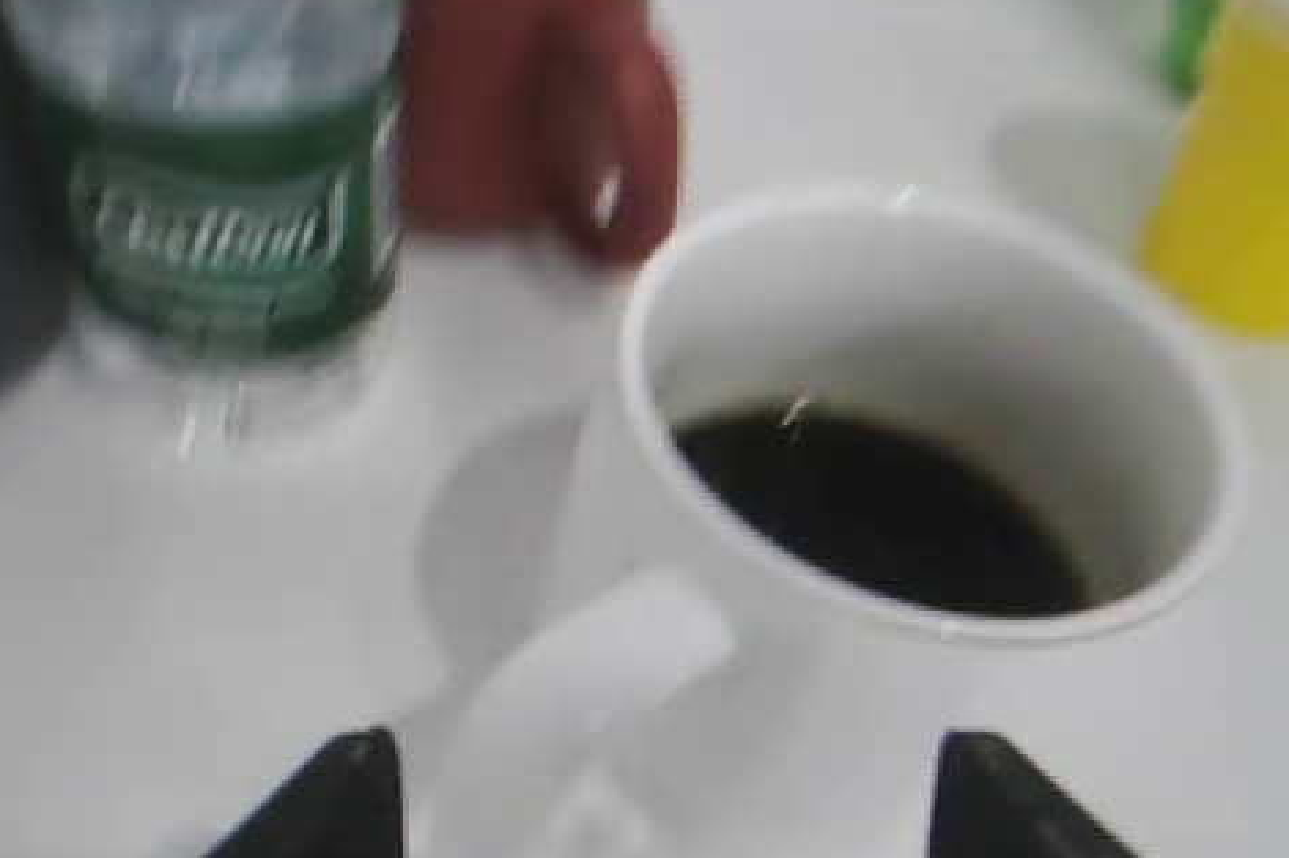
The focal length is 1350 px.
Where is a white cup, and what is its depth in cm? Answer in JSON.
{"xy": [722, 719], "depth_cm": 16.6}
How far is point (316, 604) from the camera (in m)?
0.237
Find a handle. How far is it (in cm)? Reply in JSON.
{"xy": [607, 94], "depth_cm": 25.8}
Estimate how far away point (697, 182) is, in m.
0.339
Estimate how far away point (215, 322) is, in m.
0.229
